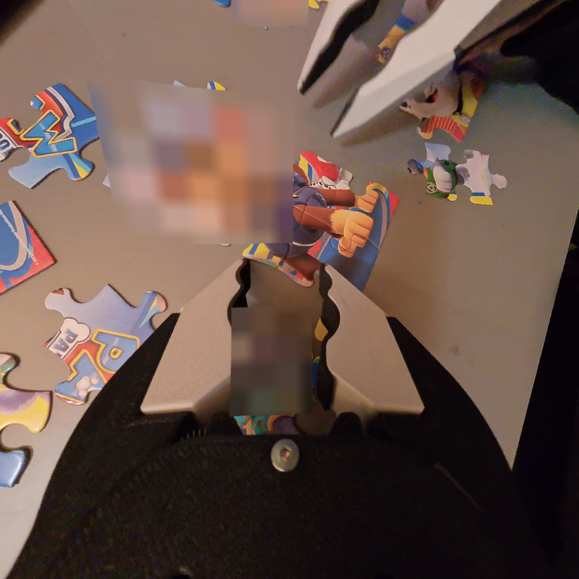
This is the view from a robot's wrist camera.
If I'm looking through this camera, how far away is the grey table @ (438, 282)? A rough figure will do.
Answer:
0.17 metres
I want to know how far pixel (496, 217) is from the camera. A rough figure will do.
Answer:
0.19 metres
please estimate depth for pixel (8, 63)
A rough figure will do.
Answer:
0.15 metres
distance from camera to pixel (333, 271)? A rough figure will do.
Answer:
0.12 metres
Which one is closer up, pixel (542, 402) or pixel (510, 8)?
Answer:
pixel (510, 8)
